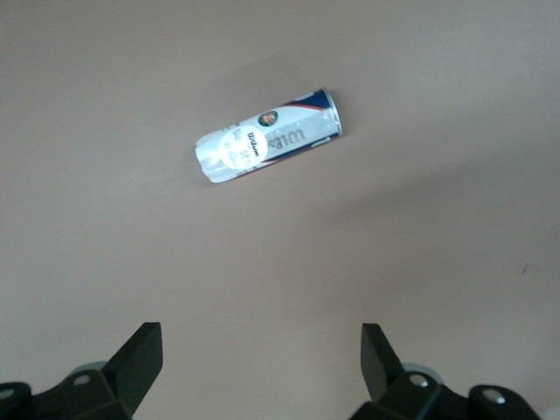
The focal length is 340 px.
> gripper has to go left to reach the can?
Nope.
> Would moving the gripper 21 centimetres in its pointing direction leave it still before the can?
Yep.
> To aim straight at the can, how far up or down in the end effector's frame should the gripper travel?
Up: 15.3 centimetres.
